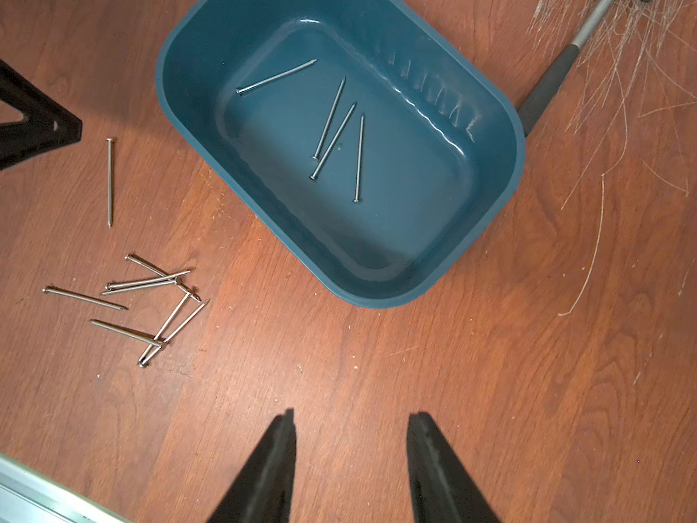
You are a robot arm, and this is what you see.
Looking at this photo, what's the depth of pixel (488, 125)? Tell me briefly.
About 221 millimetres from the camera.
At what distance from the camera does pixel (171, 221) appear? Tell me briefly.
Around 283 millimetres.
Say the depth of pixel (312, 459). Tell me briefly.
Approximately 263 millimetres.
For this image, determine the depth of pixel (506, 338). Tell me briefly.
The depth is 255 millimetres.
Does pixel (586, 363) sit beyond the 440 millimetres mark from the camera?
No.
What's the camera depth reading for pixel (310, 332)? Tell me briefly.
269 millimetres.
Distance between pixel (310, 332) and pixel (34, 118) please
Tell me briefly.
My estimate is 223 millimetres.
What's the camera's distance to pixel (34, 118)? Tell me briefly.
Its depth is about 206 millimetres.
